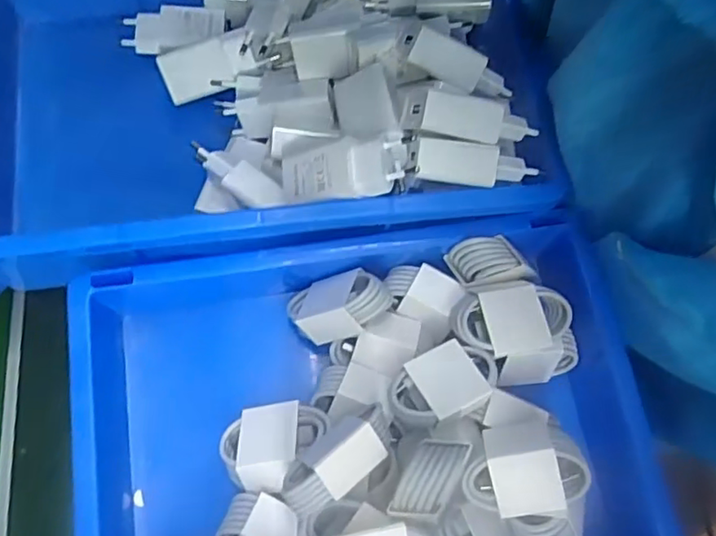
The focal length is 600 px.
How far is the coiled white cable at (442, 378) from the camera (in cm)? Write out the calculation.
Endpoints: (389, 402), (494, 363)
True span: about 6.3 cm
Apparent span = sqrt((494 - 389)^2 + (402 - 363)^2) = 112 px
Depth = focal length * true span / apparent span = 600 * 6.3 / 112 = 33.8 cm
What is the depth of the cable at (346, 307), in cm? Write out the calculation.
Endpoints: (301, 333), (377, 277)
True span: about 5.7 cm
Apparent span = sqrt((377 - 301)^2 + (333 - 277)^2) = 94 px
Depth = focal length * true span / apparent span = 600 * 5.7 / 94 = 36.4 cm
